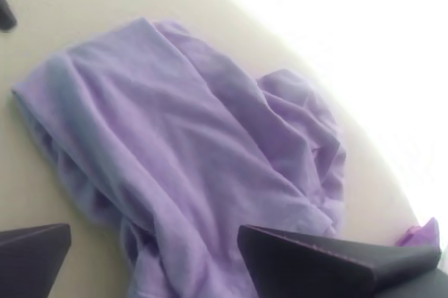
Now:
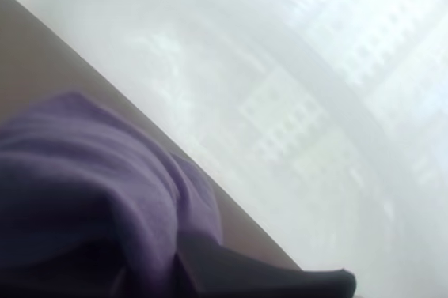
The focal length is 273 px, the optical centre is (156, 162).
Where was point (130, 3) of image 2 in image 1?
out of view
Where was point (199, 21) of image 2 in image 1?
out of view
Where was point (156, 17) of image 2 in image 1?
out of view
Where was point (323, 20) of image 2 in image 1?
out of view
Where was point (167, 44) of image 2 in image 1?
out of view
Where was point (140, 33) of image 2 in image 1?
out of view
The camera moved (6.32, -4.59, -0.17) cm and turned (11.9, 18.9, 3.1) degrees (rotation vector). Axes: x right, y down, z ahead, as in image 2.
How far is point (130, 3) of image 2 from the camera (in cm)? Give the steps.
Match in image 1: out of view, so can't triangulate
Depth ≈ 50.3 cm
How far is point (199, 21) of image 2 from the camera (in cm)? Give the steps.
Match in image 1: out of view, so can't triangulate
Depth ≈ 47.0 cm
